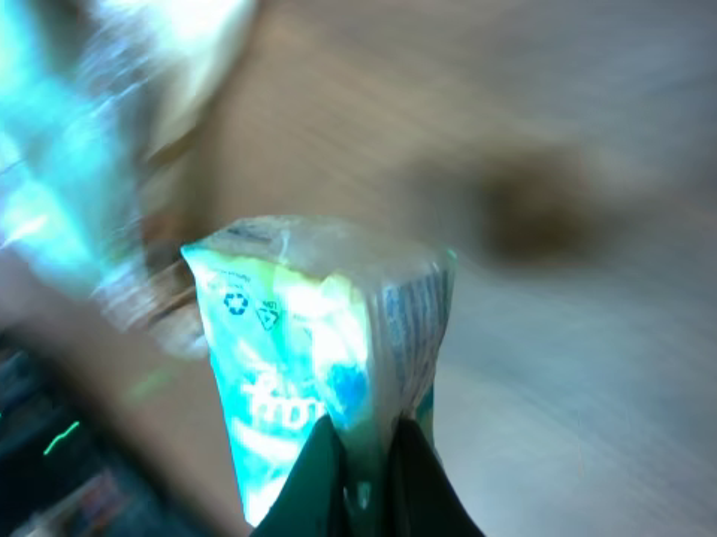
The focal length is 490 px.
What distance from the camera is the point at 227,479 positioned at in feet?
1.034

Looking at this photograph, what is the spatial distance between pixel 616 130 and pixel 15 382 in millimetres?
532

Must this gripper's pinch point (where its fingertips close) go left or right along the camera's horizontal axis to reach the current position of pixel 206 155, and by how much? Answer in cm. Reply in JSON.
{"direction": "left", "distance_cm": 6.6}

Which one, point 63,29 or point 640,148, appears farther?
point 63,29

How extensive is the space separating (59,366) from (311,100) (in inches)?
15.51

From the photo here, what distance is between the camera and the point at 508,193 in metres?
0.131

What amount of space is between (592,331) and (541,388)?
0.091ft

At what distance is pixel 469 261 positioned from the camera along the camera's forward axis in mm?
147

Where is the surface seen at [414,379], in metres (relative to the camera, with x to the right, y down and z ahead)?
(0.010, 0.020, 0.086)

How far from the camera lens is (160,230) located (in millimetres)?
222

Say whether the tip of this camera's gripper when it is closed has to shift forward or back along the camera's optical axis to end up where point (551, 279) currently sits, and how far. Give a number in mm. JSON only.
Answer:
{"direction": "forward", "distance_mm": 39}

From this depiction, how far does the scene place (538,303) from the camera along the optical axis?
139mm

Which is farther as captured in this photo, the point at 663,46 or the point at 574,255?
the point at 574,255

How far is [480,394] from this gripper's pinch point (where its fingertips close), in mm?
80

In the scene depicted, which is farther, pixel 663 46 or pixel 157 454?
pixel 157 454

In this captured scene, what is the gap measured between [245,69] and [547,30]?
103mm

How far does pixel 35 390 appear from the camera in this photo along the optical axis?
1.484ft

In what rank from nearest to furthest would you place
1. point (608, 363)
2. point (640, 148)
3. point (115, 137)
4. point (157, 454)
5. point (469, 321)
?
point (640, 148) < point (608, 363) < point (469, 321) < point (115, 137) < point (157, 454)

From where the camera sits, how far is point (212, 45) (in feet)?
0.552

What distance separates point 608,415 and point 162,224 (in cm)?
19.2

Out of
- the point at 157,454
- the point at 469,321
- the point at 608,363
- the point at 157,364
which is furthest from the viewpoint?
the point at 157,454

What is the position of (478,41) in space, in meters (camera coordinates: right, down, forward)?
(0.031, -0.058, 0.120)

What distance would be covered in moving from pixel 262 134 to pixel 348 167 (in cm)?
3.9

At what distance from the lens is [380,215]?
16.0cm

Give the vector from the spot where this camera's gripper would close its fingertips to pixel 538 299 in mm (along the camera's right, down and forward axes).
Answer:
(48, -26, 43)

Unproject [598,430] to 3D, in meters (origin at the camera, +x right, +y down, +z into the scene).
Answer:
(0.073, 0.049, 0.143)

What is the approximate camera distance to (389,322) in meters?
0.081
